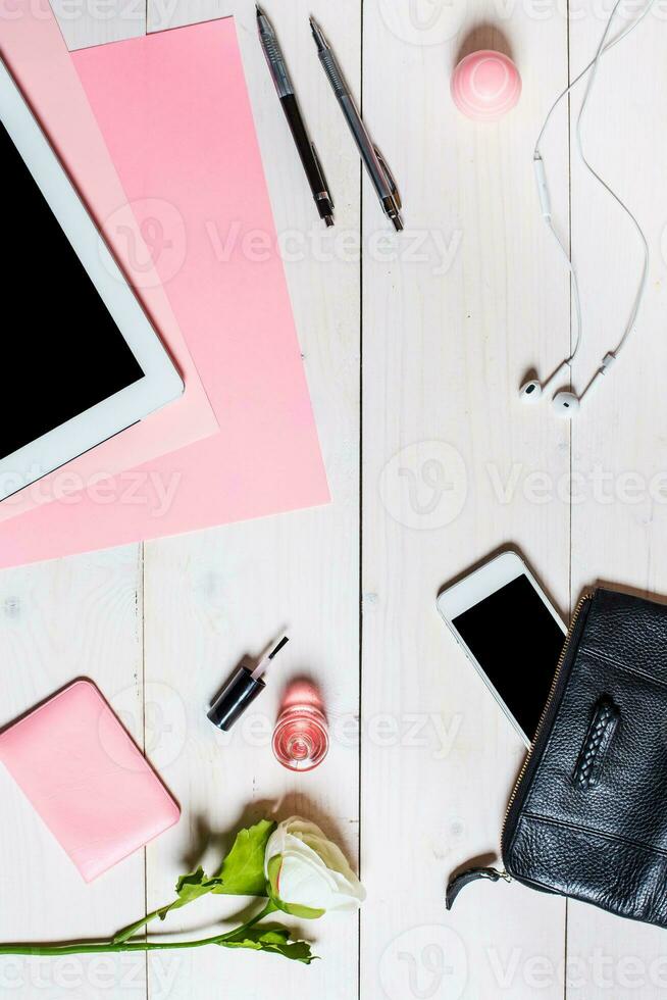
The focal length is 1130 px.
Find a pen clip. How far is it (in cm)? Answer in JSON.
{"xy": [322, 175], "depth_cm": 72.8}
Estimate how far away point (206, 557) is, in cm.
73.8
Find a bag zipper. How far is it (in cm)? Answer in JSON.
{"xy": [544, 716], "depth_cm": 71.9}
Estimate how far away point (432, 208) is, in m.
0.734
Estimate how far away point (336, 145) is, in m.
0.734
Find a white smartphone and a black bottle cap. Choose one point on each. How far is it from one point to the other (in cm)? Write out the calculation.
White smartphone: pixel (507, 636), depth ≈ 73.2 cm
Black bottle cap: pixel (235, 698), depth ≈ 72.4 cm
Difference across the image ≈ 18.0 cm
Depth difference = 73.2 - 72.4 = 0.8 cm
Straight-line distance = √(difference across the image² + depth difference²) = √(18.0² + 0.8²) = 18.0 cm
